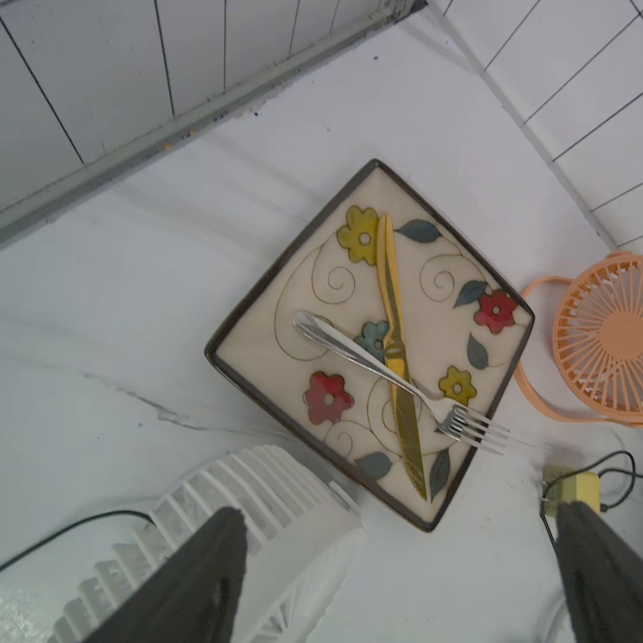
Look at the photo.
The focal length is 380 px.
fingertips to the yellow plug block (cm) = 32.7
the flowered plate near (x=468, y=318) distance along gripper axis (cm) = 24.2
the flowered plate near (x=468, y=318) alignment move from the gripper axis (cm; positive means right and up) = (8.1, -8.3)
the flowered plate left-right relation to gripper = right
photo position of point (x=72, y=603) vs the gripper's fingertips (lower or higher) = lower
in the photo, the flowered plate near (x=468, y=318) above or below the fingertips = above
